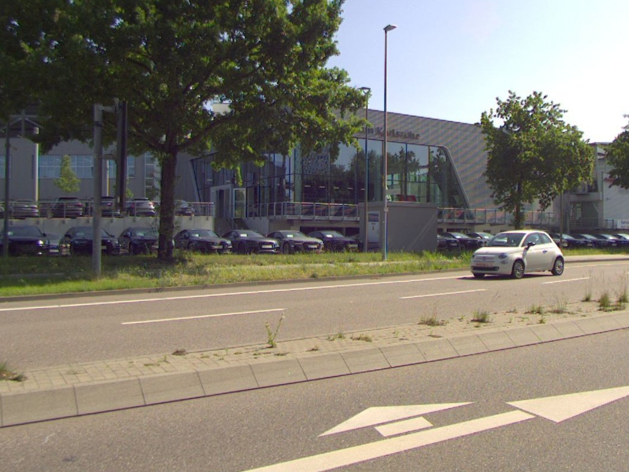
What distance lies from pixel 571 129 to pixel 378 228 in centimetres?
1117

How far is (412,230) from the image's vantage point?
3203cm

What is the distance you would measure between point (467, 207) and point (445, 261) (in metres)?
35.9

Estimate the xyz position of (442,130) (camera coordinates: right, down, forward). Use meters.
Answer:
(12.18, -9.67, 55.15)

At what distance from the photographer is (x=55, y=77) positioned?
1515 cm

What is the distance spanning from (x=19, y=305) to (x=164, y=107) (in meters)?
10.5

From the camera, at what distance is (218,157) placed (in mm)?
25044

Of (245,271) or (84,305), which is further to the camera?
(245,271)

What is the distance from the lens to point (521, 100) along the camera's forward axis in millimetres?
33613

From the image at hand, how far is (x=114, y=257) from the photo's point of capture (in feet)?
70.0

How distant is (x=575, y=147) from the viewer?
30.6 metres

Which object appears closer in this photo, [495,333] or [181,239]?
[495,333]

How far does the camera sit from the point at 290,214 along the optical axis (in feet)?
146

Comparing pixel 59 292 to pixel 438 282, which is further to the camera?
pixel 438 282

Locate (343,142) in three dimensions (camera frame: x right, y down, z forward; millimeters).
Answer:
(1094, -3427, 22141)

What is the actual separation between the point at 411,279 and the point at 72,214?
97.9ft

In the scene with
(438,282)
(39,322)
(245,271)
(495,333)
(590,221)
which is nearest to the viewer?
(495,333)

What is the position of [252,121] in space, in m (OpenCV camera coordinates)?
(-2.59, -4.58, 24.03)

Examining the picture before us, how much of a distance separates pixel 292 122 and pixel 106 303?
42.5 ft

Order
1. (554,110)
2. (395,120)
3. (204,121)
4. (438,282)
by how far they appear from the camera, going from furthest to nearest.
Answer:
1. (395,120)
2. (554,110)
3. (204,121)
4. (438,282)

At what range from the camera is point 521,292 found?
496 inches

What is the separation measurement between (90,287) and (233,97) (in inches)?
407

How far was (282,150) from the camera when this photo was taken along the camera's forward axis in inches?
967
